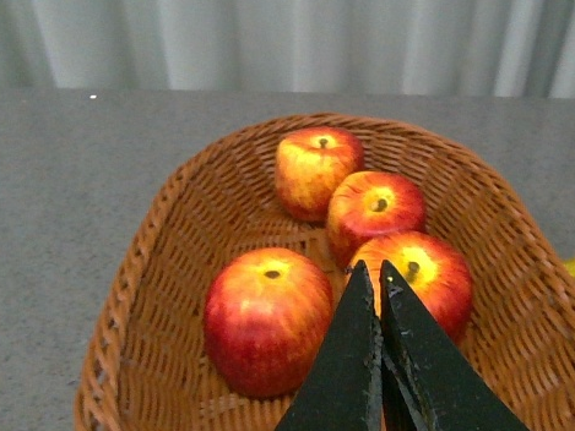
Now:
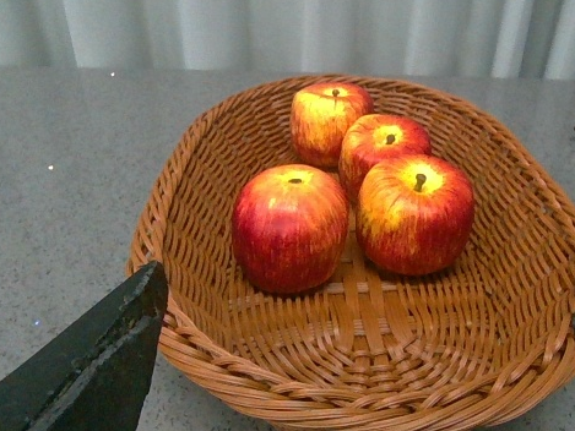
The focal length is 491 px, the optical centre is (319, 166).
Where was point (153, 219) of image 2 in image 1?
[112, 323]
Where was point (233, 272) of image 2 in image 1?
[207, 364]
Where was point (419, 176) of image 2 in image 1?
[412, 265]
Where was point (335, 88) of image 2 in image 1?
[322, 136]
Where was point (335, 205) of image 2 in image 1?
[316, 303]
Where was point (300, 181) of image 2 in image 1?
[278, 275]
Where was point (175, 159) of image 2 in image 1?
[144, 235]
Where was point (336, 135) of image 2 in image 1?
[323, 192]
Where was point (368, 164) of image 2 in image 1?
[356, 237]
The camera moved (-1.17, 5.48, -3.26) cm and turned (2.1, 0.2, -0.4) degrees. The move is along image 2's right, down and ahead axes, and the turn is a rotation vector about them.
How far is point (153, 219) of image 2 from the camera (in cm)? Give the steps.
In image 1: (112, 323)
Lens distortion: small
Corrected for the turn = (112, 323) rotated by (-2.1, -0.2, 0.4) degrees = (106, 342)
Parallax in y = 342 - 219 = 123 px
Pixels from centre = 342 - 166 = 176 px
Depth = (focal length * move down - pixels from centre * move ahead) / parallax = (491 * 5.48 - 176 * (-3.26)) / 123 = (2690.68 - (-573.76)) / 123 = 3264.44 / 123 = 26.5 cm
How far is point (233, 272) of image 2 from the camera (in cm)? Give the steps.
In image 1: (207, 364)
Lens distortion: small
Corrected for the turn = (207, 364) rotated by (-2.1, -0.2, 0.4) degrees = (202, 385)
Parallax in y = 385 - 272 = 113 px
Pixels from centre = 385 - 166 = 219 px
Depth = (focal length * move down - pixels from centre * move ahead) / parallax = (491 * 5.48 - 219 * (-3.26)) / 113 = (2690.68 - (-713.94)) / 113 = 3404.62 / 113 = 30.1 cm
